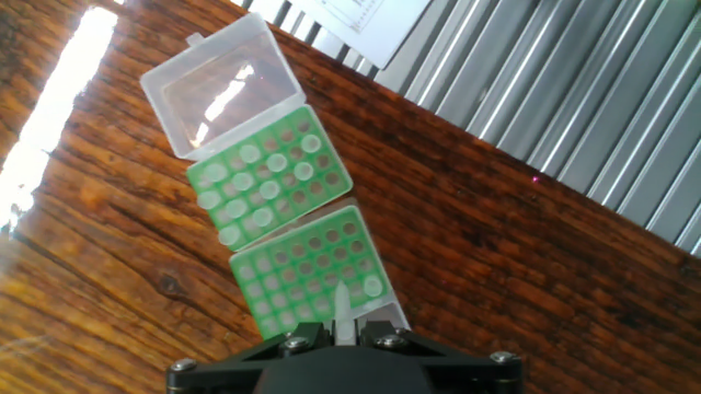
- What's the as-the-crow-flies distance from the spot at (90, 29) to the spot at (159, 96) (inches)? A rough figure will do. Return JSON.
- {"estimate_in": 7}
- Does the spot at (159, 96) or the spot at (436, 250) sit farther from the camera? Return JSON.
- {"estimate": "spot at (436, 250)"}
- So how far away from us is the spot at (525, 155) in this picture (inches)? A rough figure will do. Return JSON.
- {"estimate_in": 22}
